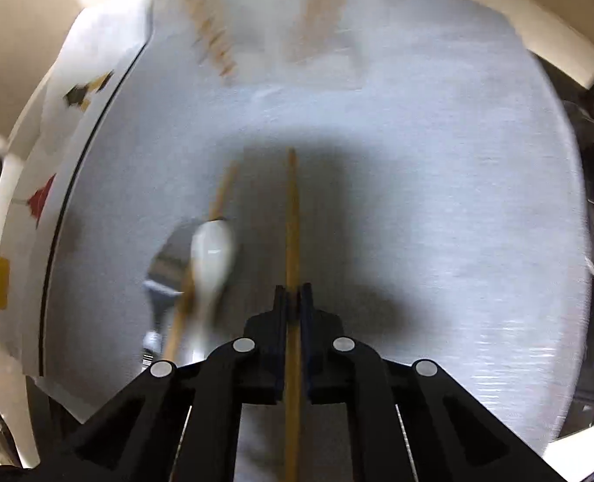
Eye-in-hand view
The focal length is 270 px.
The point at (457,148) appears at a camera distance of 5 in.
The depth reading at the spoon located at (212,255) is 6 in.
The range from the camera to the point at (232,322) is 5 in.
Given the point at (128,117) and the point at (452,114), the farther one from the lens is the point at (128,117).
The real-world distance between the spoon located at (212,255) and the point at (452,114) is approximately 7 in.
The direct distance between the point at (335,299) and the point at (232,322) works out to 2 in.
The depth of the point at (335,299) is 5 in.
